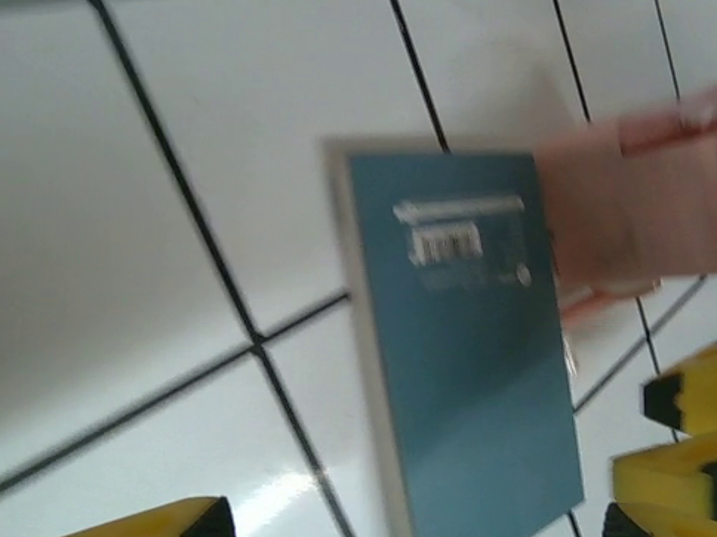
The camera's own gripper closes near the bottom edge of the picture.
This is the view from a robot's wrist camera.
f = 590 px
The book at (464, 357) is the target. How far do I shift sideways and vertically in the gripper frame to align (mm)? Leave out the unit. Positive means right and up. [+17, -32]
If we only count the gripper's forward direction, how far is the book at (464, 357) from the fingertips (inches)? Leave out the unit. 4.3
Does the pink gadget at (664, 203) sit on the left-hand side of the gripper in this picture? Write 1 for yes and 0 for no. 0
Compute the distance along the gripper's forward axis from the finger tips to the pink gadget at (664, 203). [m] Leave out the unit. 0.138
